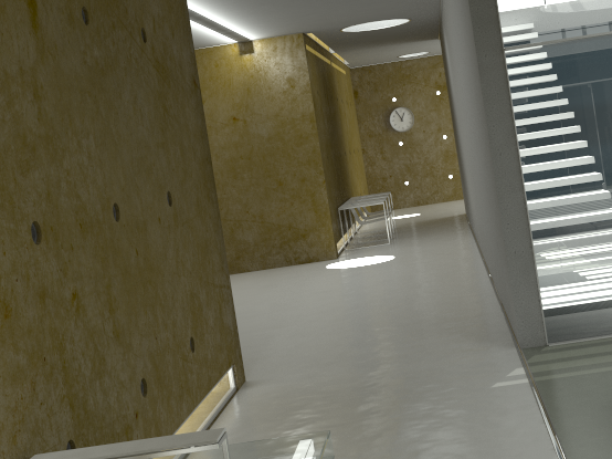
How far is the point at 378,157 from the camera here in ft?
72.0

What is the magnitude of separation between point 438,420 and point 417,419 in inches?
5.7

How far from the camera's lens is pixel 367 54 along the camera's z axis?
19.1 meters

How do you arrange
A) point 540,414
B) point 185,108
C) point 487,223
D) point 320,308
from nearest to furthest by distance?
point 540,414 → point 185,108 → point 487,223 → point 320,308

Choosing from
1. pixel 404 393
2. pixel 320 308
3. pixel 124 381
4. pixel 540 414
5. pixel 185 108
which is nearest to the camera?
pixel 124 381

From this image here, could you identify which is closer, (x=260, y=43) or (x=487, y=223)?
(x=487, y=223)

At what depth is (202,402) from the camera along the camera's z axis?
20.8ft

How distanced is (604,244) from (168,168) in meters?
3.05

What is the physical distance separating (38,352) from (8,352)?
254 millimetres

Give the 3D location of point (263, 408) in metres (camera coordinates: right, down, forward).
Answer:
(-0.27, 1.16, 6.54)

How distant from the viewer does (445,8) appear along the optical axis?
11.8 m

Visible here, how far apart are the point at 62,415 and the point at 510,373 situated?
3.17 metres

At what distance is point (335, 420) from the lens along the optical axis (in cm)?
595

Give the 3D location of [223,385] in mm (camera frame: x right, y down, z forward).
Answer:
(-554, 1062, 6913)

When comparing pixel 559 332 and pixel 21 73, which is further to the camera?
pixel 559 332

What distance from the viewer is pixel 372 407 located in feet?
20.0

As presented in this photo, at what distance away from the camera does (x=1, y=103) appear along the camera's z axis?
12.9 feet

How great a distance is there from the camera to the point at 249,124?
46.6 feet

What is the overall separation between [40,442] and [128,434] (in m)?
0.98

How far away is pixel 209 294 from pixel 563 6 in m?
3.15

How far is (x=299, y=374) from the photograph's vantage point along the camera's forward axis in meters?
7.33

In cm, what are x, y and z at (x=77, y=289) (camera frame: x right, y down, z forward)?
(-99, 26, 445)

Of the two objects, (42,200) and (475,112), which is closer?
(42,200)
